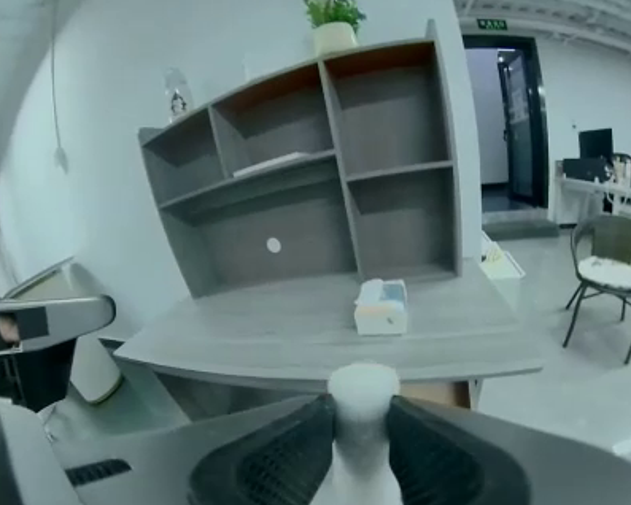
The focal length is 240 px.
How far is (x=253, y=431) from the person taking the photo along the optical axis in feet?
0.224

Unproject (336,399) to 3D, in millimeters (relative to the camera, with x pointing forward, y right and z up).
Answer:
(100, 8, -69)

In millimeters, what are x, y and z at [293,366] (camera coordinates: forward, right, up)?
(374, -41, -186)

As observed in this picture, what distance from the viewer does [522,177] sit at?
2411mm

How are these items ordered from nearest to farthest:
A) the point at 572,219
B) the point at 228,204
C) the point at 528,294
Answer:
1. the point at 228,204
2. the point at 528,294
3. the point at 572,219

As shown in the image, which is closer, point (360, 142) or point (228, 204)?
point (360, 142)

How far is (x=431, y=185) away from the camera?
0.571 metres

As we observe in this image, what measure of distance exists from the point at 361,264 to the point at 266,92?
50.2 cm

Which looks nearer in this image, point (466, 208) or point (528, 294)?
point (466, 208)

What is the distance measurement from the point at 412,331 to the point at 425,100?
54.3 centimetres

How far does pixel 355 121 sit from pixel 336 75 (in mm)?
123

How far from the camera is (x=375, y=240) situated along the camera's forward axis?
66.7 cm

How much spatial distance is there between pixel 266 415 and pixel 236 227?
0.778 m

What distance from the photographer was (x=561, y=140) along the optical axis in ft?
6.002

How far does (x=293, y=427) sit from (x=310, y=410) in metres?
0.015

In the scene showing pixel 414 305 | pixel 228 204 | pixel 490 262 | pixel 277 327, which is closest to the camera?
pixel 414 305

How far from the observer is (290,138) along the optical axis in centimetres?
65.4

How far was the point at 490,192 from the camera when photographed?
2890 millimetres

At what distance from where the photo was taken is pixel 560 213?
2035 millimetres

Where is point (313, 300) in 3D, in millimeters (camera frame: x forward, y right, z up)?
(584, -6, -118)

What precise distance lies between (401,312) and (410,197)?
35.9 centimetres

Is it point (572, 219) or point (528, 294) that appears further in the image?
point (572, 219)

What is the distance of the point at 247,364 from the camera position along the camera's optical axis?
0.409 meters
